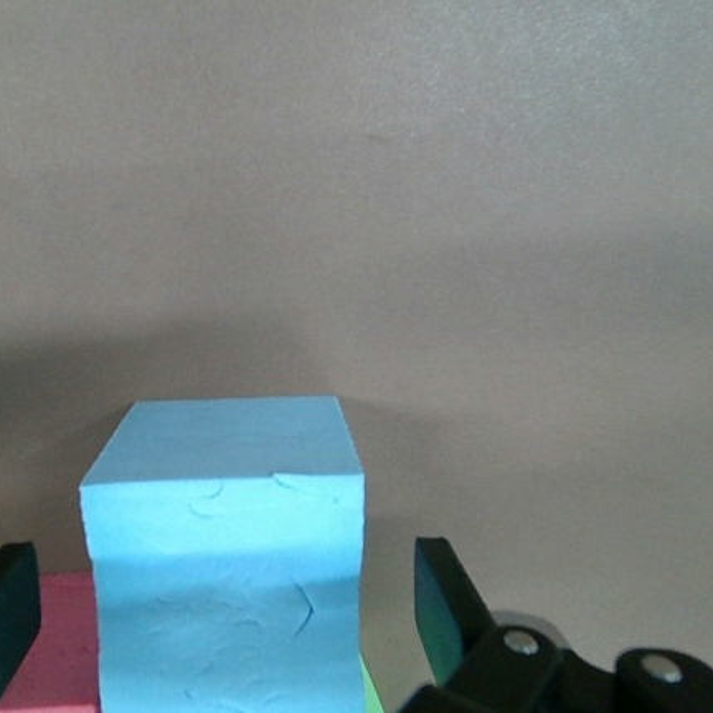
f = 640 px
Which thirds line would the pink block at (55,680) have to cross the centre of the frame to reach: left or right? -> right
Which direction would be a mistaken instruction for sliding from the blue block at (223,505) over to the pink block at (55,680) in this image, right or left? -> right
